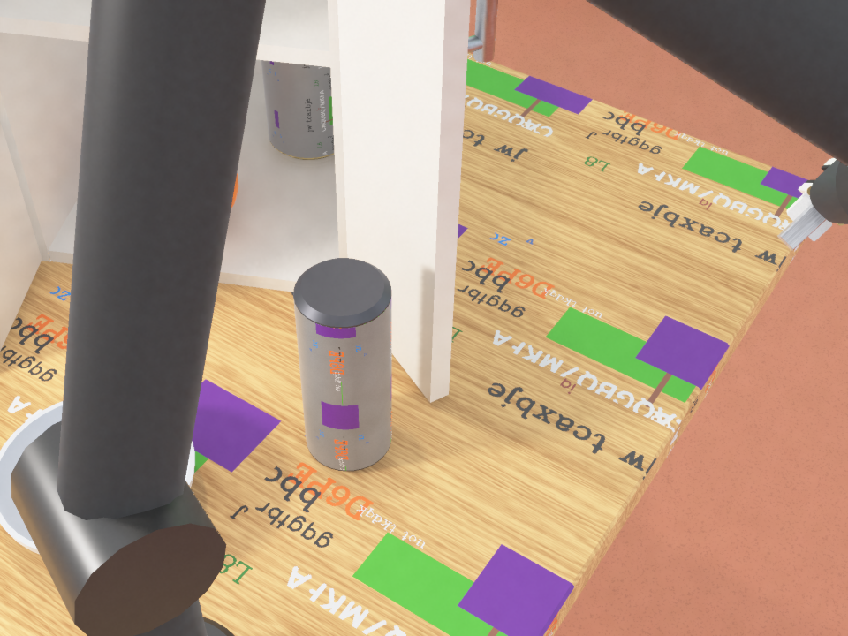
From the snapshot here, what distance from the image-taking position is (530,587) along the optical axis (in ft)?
2.07

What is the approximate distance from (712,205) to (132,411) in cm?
59.4

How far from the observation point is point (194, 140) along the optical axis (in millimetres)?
324

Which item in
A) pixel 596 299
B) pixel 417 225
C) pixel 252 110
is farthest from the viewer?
pixel 252 110

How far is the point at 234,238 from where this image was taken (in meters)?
0.81

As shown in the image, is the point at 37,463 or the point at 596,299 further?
the point at 596,299

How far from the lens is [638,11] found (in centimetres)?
31.9

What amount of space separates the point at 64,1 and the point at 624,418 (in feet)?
1.41

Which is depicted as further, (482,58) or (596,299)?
(596,299)

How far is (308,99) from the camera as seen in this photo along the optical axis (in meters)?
0.83

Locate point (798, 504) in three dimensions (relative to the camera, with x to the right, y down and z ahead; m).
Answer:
(0.540, 0.269, 1.624)

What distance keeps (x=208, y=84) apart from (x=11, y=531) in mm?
383

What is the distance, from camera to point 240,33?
31.1cm

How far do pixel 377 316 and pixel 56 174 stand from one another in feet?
1.07

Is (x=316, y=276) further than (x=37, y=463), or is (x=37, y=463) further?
(x=316, y=276)

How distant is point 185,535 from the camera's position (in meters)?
0.42

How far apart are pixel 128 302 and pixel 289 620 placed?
1.019ft

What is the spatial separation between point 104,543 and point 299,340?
226 mm

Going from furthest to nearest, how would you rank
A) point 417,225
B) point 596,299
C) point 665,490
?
1. point 665,490
2. point 596,299
3. point 417,225

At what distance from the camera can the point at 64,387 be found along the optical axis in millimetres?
396

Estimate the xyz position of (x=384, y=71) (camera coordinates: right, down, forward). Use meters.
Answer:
(-0.021, -0.131, 0.600)

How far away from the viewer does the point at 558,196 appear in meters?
0.87

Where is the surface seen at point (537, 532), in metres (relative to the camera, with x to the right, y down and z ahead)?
(0.066, 0.125, 0.657)
